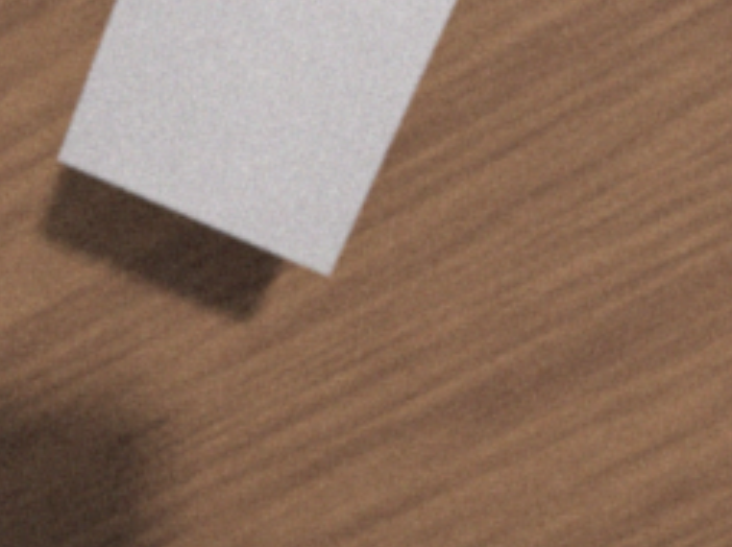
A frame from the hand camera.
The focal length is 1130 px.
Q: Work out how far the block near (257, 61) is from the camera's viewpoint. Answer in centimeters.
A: The block near (257, 61) sits about 14.1 cm away.
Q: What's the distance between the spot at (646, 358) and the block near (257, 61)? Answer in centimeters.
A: That's roughly 10.6 cm.
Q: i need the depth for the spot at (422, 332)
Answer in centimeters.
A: That's 20.8 cm.
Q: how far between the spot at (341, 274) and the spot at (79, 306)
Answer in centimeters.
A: About 4.7 cm apart.
